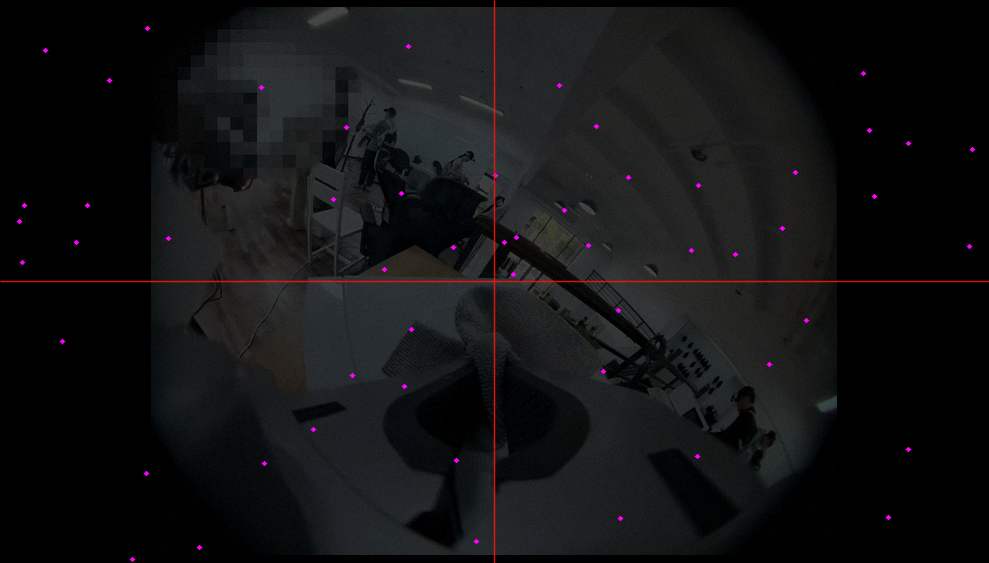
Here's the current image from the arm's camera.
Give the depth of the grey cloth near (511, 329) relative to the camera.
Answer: 11.3 centimetres.
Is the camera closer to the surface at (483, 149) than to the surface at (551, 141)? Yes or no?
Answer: No.
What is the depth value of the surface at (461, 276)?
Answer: 70.4 centimetres.
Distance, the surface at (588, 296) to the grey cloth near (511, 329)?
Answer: 87.3 centimetres.
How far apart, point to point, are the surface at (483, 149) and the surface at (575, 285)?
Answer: 518.4 centimetres.
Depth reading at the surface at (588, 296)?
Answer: 81.7 centimetres.
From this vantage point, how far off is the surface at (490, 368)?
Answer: 8.5 centimetres.
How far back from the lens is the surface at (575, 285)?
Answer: 80.0 centimetres.
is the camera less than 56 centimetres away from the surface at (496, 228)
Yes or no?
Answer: No.
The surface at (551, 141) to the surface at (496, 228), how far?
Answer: 212.3 centimetres.
